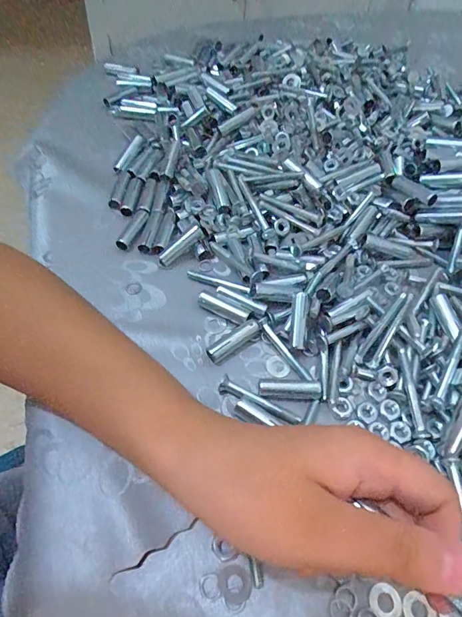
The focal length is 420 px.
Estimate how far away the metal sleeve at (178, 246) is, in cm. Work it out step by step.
Edge pixels: (161, 265), (201, 229)
Real size ≈ 4.2 cm
Size in pixels = √((201 − 161)² + (265 − 229)²) = 54 px
Distance = focal length × real size ÷ size in pixels = 420 × 4.2 ÷ 54 = 32.7 cm
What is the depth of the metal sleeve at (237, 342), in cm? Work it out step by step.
Edge pixels: (209, 358), (259, 323)
Real size ≈ 4.2 cm
Size in pixels = √((259 − 209)² + (358 − 323)²) = 61 px
Distance = focal length × real size ÷ size in pixels = 420 × 4.2 ÷ 61 = 28.9 cm
